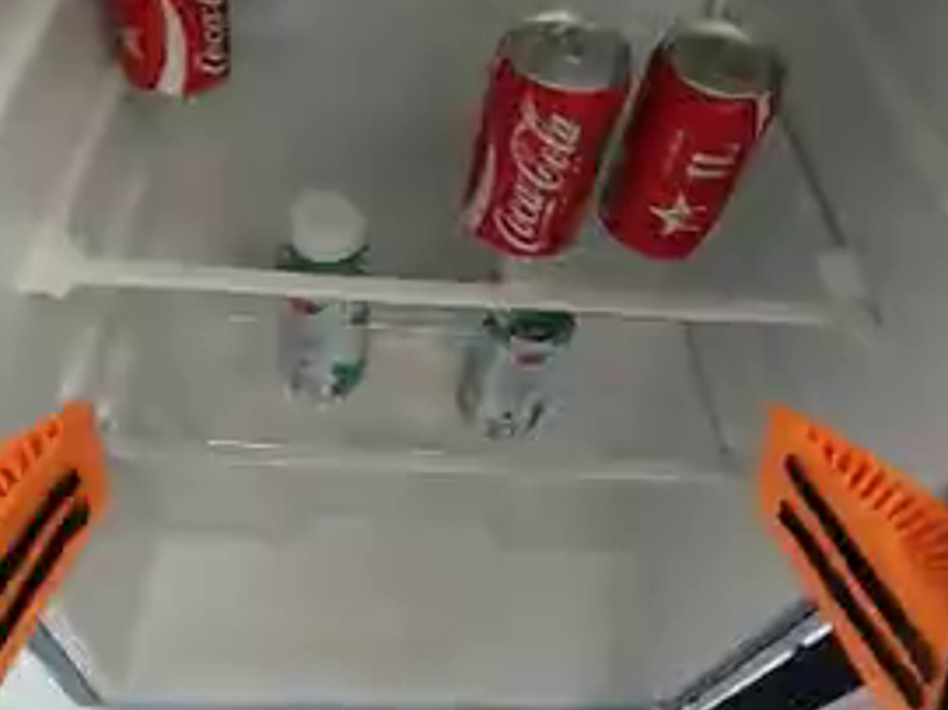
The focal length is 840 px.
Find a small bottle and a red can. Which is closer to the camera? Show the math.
Small bottle: pixel (327, 351), depth ≈ 50.9 cm
Red can: pixel (540, 138), depth ≈ 34.8 cm
Compare the depths: 34.8 < 50.9
Closer: red can
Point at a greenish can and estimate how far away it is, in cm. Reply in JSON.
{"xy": [519, 368], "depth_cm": 48.4}
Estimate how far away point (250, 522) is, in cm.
67.5
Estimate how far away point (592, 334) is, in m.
0.578
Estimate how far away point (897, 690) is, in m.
0.131
